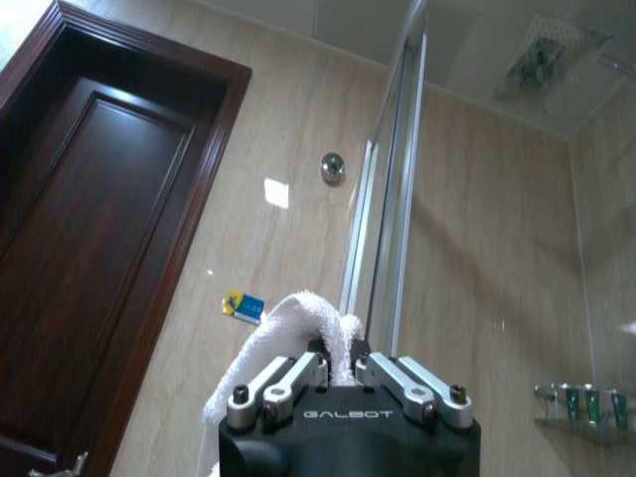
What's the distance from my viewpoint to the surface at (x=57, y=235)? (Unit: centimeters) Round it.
110
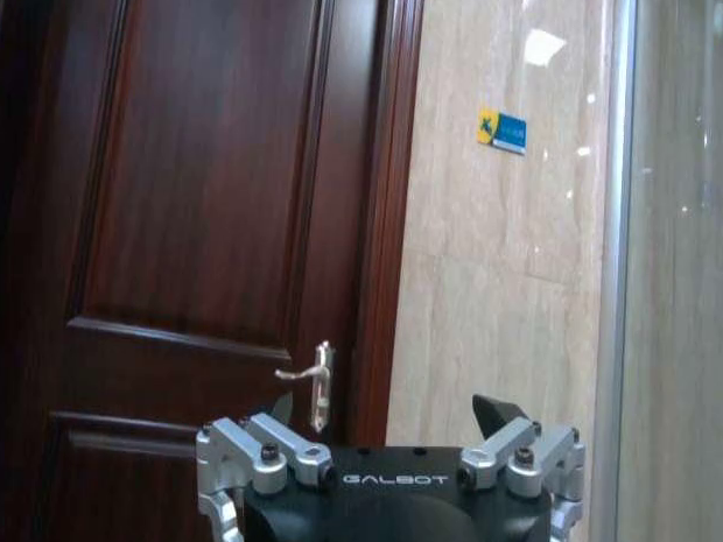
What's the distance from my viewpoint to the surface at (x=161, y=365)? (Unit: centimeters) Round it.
74
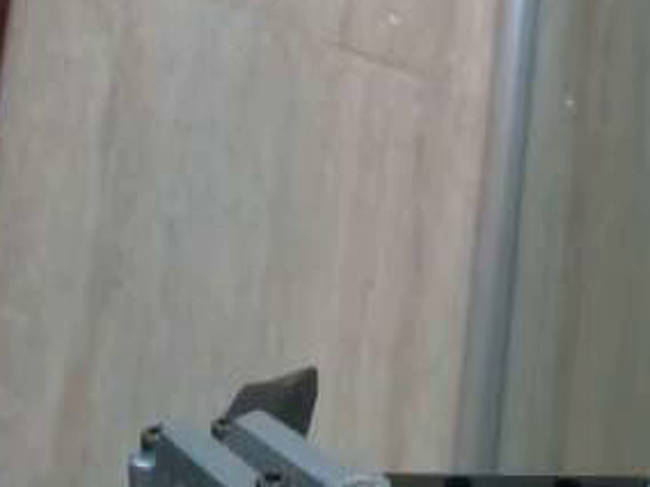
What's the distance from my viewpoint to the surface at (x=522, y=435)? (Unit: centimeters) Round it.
78
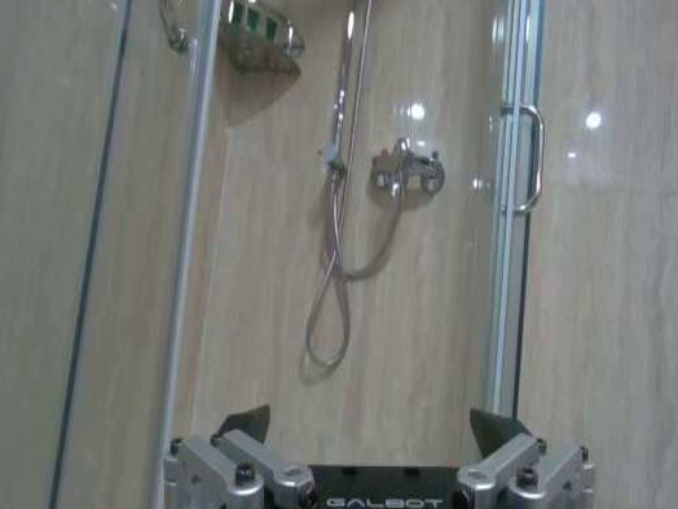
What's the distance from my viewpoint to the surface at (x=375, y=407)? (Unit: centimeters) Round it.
109
